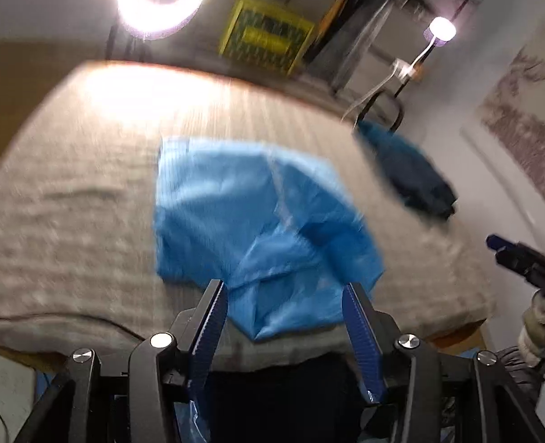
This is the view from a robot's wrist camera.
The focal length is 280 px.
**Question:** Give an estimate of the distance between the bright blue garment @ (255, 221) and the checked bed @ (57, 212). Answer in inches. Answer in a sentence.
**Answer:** The Euclidean distance from the bright blue garment @ (255, 221) to the checked bed @ (57, 212) measures 11.4 inches.

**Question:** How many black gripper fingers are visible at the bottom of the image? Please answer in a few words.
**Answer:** Two gripper fingers

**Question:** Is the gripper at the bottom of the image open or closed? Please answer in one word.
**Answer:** Open

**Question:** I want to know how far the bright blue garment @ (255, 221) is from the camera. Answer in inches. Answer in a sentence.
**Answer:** From the look of it, the bright blue garment @ (255, 221) is 14.9 inches from the camera.

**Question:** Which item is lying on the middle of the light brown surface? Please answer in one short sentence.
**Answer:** A blue piece of fabric is lying on the middle of the light brown surface.

